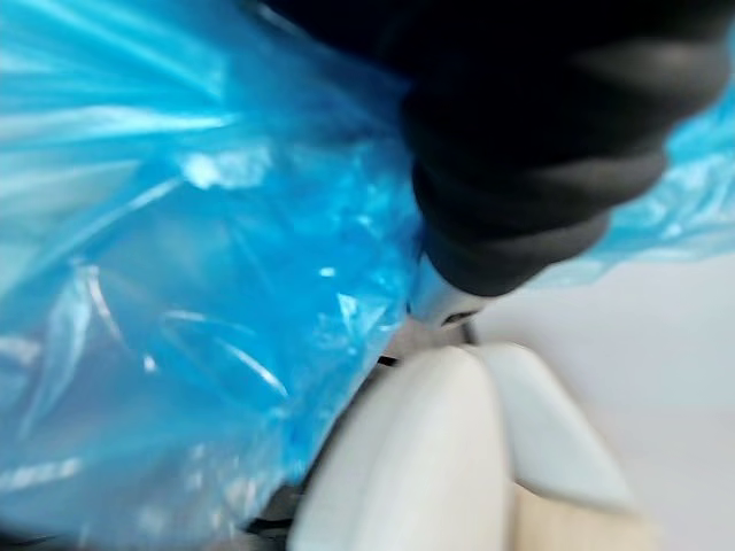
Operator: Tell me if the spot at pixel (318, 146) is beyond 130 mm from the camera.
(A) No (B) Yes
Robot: A
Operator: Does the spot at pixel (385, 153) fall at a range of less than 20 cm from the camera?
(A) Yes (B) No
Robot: A
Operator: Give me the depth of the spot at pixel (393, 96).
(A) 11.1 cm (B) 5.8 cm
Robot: B
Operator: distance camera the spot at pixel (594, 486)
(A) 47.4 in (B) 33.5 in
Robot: B
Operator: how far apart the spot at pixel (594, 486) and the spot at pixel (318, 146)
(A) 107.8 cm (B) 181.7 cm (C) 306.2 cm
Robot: A
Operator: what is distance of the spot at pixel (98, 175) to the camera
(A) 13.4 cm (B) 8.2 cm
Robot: A
